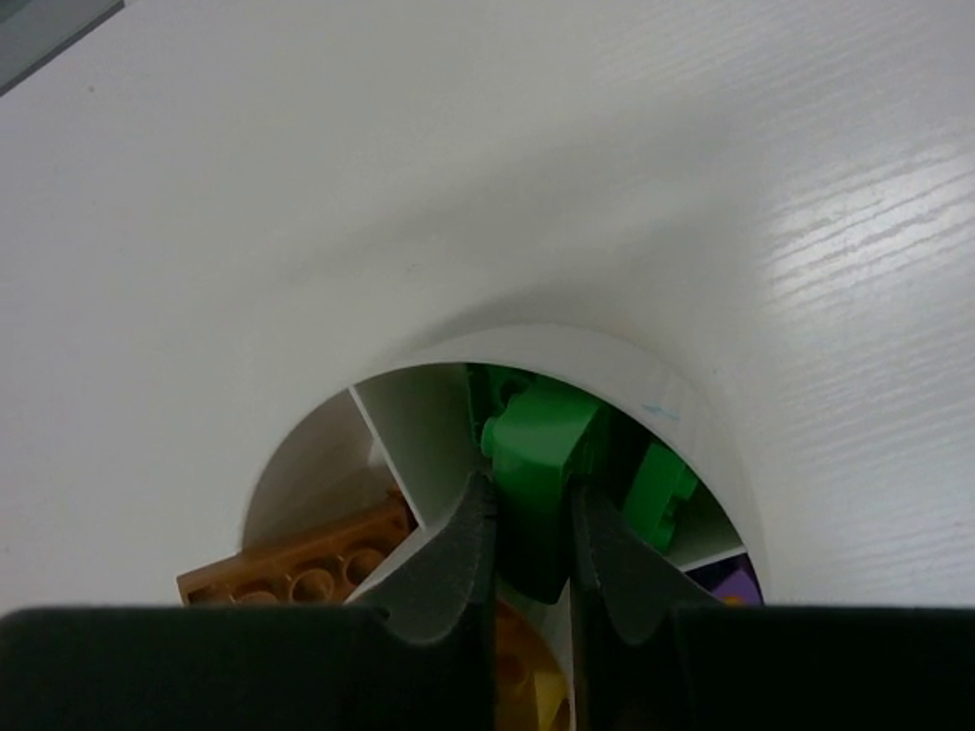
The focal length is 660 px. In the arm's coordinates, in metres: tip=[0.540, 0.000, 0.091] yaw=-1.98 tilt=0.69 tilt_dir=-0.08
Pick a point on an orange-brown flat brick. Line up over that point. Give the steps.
Orange-brown flat brick: at (305, 558)
Spot straight below the gripper: (537, 489)
Offset right in the picture ≈ -0.072 m
Offset up in the picture ≈ -0.031 m
Picture right, in the arm's axes = (cos(yaw), sin(yaw)) = (cos(-1.98), sin(-1.98)) = (-0.398, -0.917)
Picture up, in the arm's axes = (-sin(yaw), cos(yaw)) = (0.917, -0.398)
Move = offset right · picture right + offset up · picture up = -0.072 · (-0.398, -0.917) + (-0.031) · (0.917, -0.398) = (0.000, 0.078) m
Target = tip + move = (0.540, 0.000) + (0.000, 0.078) = (0.540, 0.078) m
Length of the move = √(0.000² + 0.078²) = 0.078 m
Lined up before moving (within 0.02 m)? 0.078 ≥ 0.02, so no
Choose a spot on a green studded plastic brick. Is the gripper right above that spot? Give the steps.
Green studded plastic brick: at (542, 447)
Spot straight below the gripper: (537, 489)
Offset right in the picture ≈ 0.005 m
Offset up in the picture ≈ 0.013 m
Picture right, in the arm's axes = (cos(yaw), sin(yaw)) = (cos(-1.98), sin(-1.98)) = (-0.398, -0.917)
Picture up, in the arm's axes = (-sin(yaw), cos(yaw)) = (0.917, -0.398)
Move = offset right · picture right + offset up · picture up = 0.005 · (-0.398, -0.917) + 0.013 · (0.917, -0.398) = (0.010, -0.010) m
Target = tip + move = (0.540, 0.000) + (0.010, -0.010) = (0.550, -0.010) m
Length of the move = √(0.010² + (-0.010)²) = 0.014 m
Lined up (within 0.02 m)? 0.014 < 0.02, so yes
